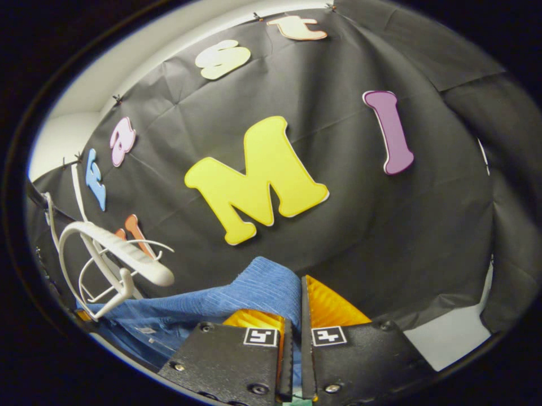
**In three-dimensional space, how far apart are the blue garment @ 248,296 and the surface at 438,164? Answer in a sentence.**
Measured point to point, the blue garment @ 248,296 and the surface at 438,164 are 68.4 cm apart.

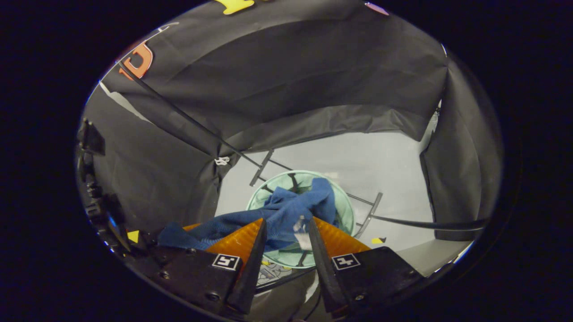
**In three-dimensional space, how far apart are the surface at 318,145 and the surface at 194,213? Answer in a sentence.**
Measured point to point, the surface at 318,145 and the surface at 194,213 are 124.0 cm apart.

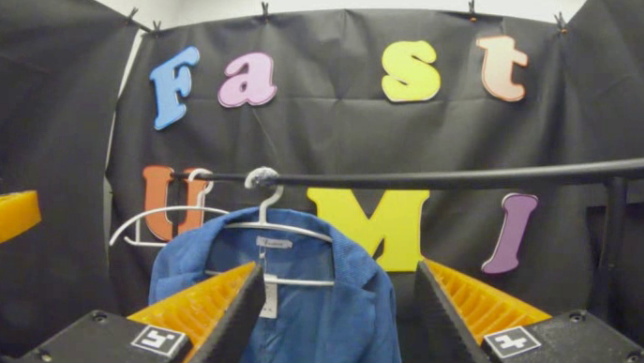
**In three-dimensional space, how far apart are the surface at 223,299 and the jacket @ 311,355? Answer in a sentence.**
Measured point to point, the surface at 223,299 and the jacket @ 311,355 are 39.2 cm apart.

